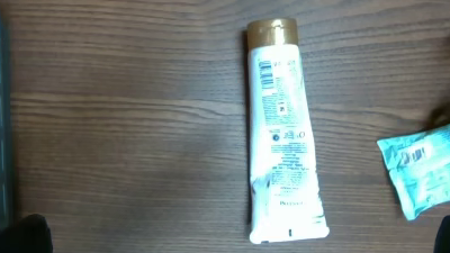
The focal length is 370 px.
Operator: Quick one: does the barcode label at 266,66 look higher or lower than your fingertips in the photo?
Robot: The barcode label at 266,66 is higher in the photo.
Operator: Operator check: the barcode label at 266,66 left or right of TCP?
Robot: Right.
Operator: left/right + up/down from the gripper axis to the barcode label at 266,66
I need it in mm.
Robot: Move 27 millimetres right and 41 millimetres down.
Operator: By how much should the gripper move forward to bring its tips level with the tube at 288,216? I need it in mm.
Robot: About 190 millimetres.
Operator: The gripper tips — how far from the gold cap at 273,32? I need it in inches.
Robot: Distance is 10.2 inches.
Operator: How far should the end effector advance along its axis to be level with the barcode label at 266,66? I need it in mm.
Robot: 242 millimetres from the fingertips.
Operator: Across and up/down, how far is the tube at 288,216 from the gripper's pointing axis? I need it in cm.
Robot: Go 4.9 centimetres right and 16.9 centimetres down.
